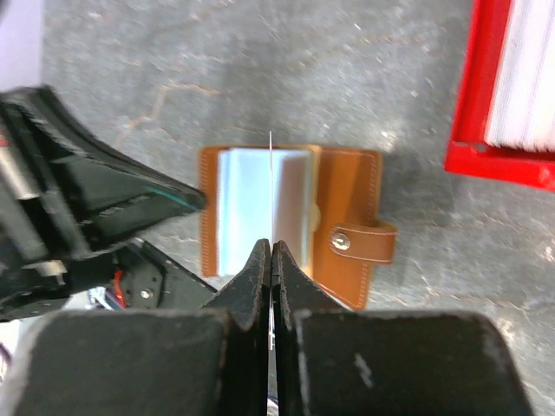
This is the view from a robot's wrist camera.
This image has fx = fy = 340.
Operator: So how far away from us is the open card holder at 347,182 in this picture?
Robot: Approximately 227 millimetres
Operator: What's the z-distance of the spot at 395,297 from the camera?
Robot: Approximately 242 millimetres
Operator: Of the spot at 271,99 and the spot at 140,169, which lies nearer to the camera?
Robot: The spot at 140,169
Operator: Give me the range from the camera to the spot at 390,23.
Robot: Approximately 223 millimetres
